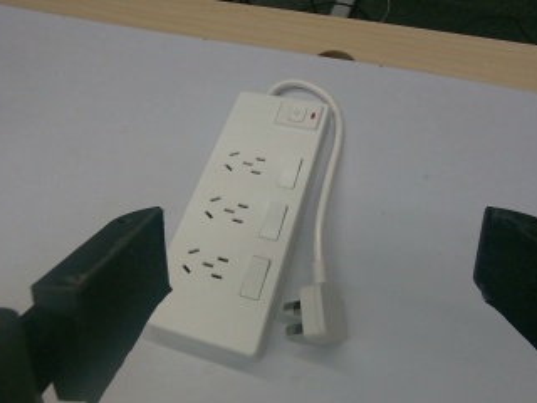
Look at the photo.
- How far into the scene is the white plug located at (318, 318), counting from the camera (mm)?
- About 225 millimetres
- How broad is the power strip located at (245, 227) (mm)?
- About 84 millimetres
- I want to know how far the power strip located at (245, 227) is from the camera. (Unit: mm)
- About 270 millimetres
